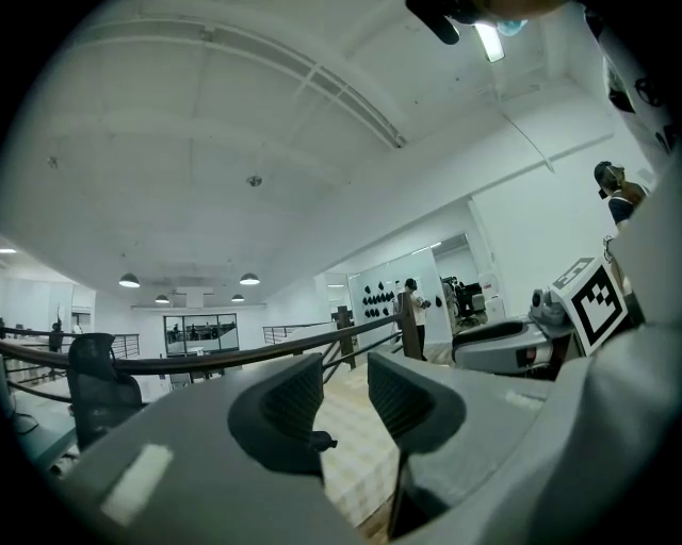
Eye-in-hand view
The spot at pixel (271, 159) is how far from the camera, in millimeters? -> 2021 mm.
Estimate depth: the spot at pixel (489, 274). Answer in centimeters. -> 210.3 cm.
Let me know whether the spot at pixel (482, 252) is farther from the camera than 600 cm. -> No.
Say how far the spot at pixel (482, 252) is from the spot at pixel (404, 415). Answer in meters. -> 3.832 m.
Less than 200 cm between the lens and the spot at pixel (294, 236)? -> No.
